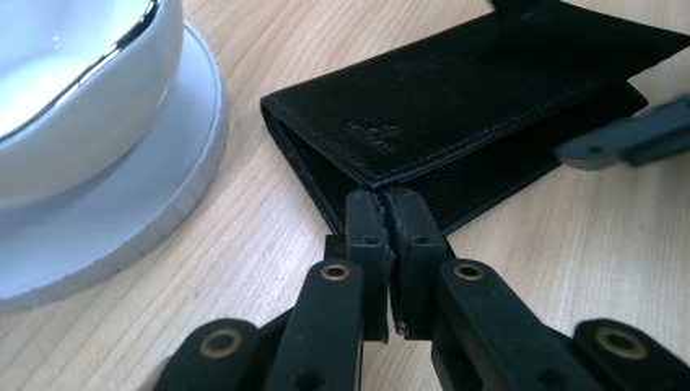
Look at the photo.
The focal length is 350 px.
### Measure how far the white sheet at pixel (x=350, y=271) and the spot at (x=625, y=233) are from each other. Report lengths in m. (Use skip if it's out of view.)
skip

### Give a pixel on the black leather wallet, and its distance along the optical axis in m. (Use skip if it's out of view.)
(x=489, y=98), 0.131 m

### At what distance from the camera does the spot at (x=523, y=88) appear in m?
About 0.135 m

### distance the spot at (x=428, y=168) and the spot at (x=194, y=41)
Report lengths in m.
About 0.146 m

